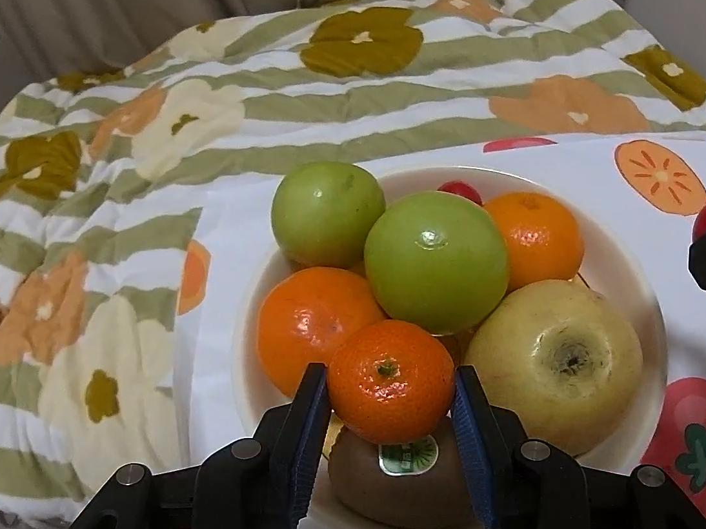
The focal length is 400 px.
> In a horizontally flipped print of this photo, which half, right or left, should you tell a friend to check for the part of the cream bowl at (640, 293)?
Left
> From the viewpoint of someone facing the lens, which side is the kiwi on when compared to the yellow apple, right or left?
Right
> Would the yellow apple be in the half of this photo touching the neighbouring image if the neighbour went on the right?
Yes
